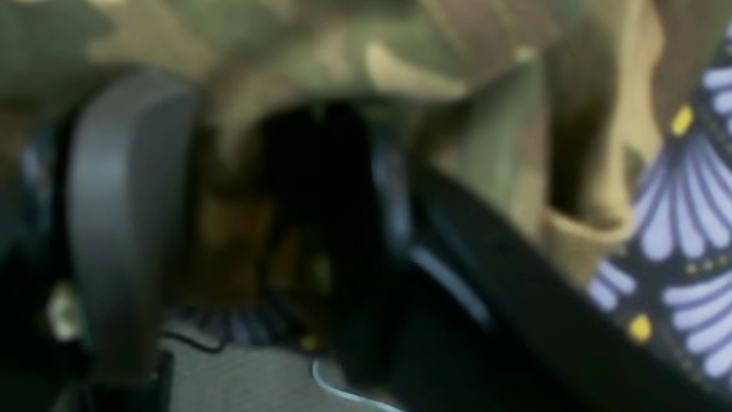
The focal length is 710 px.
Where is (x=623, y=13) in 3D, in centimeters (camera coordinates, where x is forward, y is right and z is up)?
(10.4, 3.4, 2.7)

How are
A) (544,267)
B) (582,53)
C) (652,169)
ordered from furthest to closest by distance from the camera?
(652,169), (582,53), (544,267)

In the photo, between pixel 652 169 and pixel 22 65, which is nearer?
pixel 22 65

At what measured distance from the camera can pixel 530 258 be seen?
0.082 m

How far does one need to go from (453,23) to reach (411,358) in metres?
0.044

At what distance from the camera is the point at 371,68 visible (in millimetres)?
97

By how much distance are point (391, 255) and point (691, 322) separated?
0.080 meters

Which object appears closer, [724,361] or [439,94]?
[439,94]

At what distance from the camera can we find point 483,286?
0.250 ft

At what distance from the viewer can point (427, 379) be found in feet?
0.283

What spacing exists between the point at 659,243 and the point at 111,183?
10.3 cm

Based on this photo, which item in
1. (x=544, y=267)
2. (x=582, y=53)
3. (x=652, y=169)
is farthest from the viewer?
(x=652, y=169)

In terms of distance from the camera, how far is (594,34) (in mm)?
104

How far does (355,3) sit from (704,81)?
74 millimetres

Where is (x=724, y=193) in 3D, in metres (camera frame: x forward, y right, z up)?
(0.140, 0.063, 0.002)

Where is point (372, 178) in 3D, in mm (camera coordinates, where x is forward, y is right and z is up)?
(90, 0, 3)

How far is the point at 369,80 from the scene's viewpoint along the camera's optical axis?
9.8 centimetres

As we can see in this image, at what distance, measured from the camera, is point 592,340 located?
0.071 meters

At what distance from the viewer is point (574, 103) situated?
4.30 inches

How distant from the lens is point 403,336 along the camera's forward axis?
9.0 centimetres
